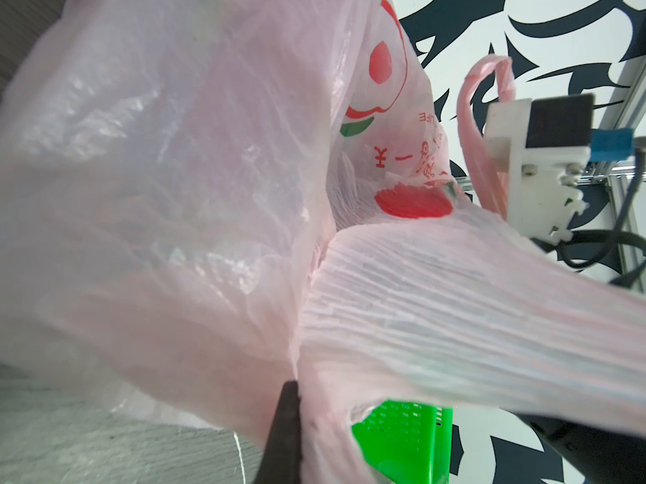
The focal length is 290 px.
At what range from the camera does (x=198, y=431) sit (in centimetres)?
16.1

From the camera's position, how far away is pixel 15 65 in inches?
3.36

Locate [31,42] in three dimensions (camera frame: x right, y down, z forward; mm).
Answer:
(-100, -64, 88)

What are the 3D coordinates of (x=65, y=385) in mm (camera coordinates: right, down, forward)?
(-96, 50, 100)

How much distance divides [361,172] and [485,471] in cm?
85.6

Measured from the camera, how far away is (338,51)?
0.382ft

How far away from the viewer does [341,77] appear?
0.397ft

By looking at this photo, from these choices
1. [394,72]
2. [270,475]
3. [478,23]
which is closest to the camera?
[270,475]

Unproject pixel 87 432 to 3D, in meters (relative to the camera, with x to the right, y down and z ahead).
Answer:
(-0.097, 0.074, 0.111)

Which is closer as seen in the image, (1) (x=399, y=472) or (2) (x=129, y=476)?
(2) (x=129, y=476)

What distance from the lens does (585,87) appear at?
68.3 cm

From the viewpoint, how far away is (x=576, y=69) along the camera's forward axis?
2.139 feet

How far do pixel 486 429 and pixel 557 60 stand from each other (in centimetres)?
79.3

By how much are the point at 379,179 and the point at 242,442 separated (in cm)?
18.9

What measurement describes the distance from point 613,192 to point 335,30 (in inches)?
41.88

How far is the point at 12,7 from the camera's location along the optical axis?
3.34 inches

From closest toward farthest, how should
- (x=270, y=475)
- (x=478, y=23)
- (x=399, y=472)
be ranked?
(x=270, y=475), (x=399, y=472), (x=478, y=23)

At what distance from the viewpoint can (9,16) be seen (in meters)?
0.084

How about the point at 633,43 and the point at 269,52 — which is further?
the point at 633,43

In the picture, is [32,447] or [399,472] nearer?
[32,447]

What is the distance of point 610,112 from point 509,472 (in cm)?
81.3

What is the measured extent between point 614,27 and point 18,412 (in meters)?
0.899

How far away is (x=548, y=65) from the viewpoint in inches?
25.51
